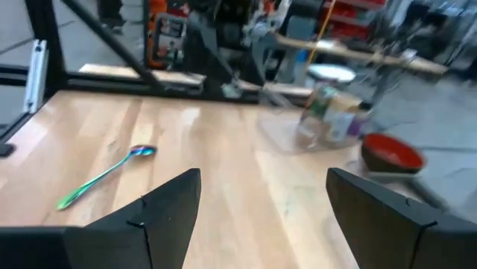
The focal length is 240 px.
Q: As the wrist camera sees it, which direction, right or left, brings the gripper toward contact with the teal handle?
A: Left
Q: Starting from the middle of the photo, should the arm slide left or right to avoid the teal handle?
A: Right
